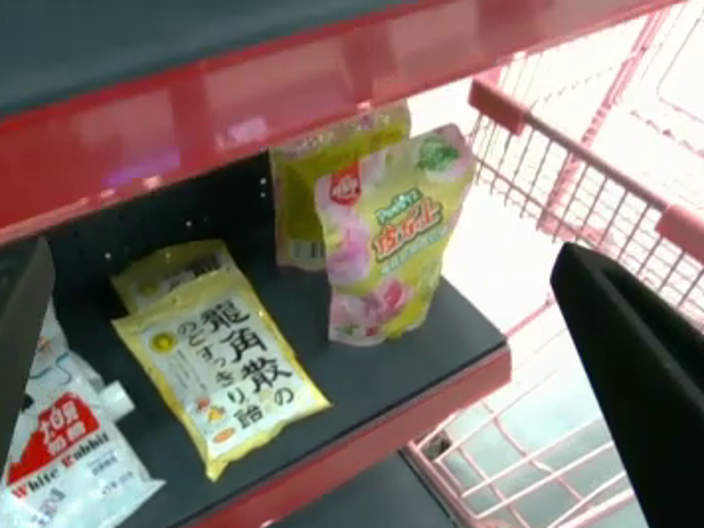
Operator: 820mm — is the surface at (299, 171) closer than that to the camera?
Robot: yes
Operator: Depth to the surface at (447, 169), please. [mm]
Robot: roughly 613mm
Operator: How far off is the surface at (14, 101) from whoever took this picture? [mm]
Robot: roughly 210mm
